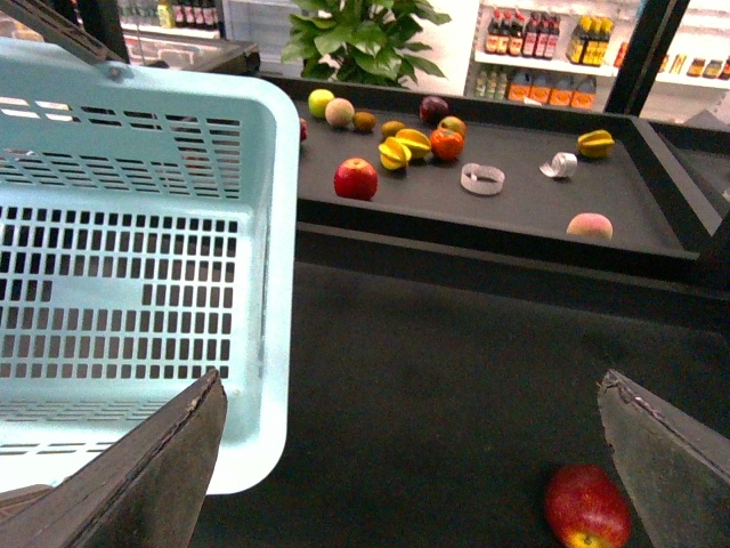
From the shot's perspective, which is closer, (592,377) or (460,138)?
(592,377)

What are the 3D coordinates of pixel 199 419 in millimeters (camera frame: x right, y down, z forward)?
(-31, 26, 85)

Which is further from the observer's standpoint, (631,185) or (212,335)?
(631,185)

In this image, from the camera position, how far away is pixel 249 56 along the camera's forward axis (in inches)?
54.25

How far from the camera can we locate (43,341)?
1.434 feet

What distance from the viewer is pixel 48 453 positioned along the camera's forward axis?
0.878ft

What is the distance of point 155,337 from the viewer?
45.4 centimetres

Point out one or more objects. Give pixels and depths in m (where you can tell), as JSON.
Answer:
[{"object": "black tray", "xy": [513, 218]}, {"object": "dark counter", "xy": [434, 378], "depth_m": 0.610}, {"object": "peach", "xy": [590, 226], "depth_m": 0.838}, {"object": "red apple", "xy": [587, 507]}]

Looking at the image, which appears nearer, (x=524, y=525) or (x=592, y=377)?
(x=524, y=525)

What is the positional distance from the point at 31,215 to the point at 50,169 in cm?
6.9

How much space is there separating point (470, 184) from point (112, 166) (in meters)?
0.79

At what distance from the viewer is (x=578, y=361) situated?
25.55 inches

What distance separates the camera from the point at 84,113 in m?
0.32

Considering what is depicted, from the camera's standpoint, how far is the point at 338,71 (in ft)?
6.78

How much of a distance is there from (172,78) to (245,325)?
243 mm

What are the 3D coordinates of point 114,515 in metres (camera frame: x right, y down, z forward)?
(-0.036, 0.034, 0.065)

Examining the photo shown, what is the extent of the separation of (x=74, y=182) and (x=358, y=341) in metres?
0.39

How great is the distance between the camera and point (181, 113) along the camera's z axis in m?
0.32
